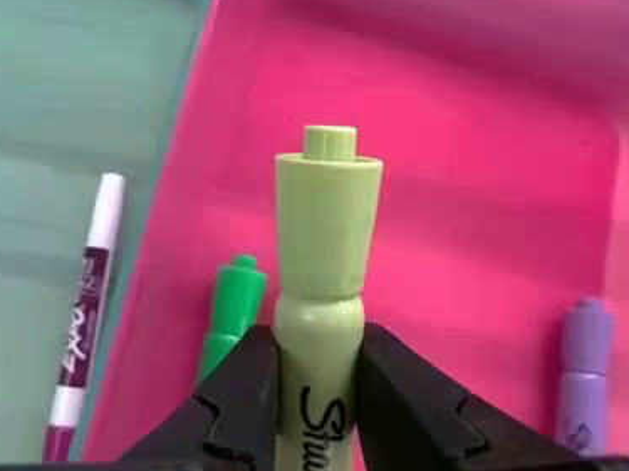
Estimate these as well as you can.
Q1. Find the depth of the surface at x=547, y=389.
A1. 21.8 cm

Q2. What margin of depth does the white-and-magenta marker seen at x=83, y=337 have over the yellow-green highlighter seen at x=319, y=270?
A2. 8.5 cm

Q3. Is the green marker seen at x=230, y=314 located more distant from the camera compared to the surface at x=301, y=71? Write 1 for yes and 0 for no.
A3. 0

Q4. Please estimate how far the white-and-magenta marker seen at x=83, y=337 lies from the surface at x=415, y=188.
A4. 13.8 cm

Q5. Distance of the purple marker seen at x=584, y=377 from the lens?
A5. 20.5 cm

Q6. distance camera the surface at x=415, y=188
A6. 22.4 cm

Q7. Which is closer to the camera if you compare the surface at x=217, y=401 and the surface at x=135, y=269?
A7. The surface at x=217, y=401

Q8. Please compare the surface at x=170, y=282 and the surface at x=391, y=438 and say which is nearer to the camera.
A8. The surface at x=391, y=438

